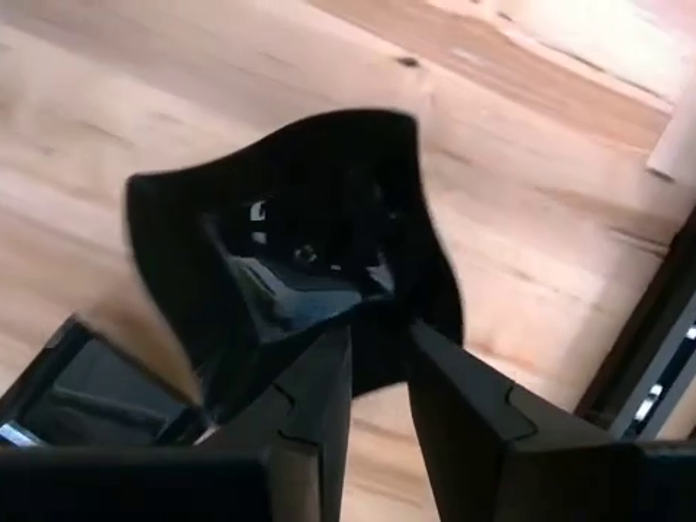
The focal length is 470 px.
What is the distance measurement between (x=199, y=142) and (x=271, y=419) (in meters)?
0.121

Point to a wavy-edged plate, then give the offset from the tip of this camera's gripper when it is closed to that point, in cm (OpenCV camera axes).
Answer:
(300, 248), offset (-2.5, -2.3, 5.8)

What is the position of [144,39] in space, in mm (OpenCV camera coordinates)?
(-66, -71, 150)

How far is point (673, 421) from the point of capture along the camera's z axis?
19.7 cm

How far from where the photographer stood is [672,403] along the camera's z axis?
0.188 meters

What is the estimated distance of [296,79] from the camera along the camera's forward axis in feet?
0.514

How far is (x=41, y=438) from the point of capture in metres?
0.172

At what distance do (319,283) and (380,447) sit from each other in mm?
80

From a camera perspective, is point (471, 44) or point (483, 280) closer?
point (471, 44)

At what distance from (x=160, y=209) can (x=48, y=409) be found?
8.6 centimetres

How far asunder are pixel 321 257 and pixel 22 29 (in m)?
0.120

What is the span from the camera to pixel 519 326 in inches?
7.37

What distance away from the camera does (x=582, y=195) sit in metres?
0.175

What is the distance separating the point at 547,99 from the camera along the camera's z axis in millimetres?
165

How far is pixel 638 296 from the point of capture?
187 mm

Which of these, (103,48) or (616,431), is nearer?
(103,48)

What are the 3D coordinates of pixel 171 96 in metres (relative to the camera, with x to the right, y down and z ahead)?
(-0.058, -0.055, 0.155)

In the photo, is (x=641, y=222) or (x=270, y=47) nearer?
(x=270, y=47)
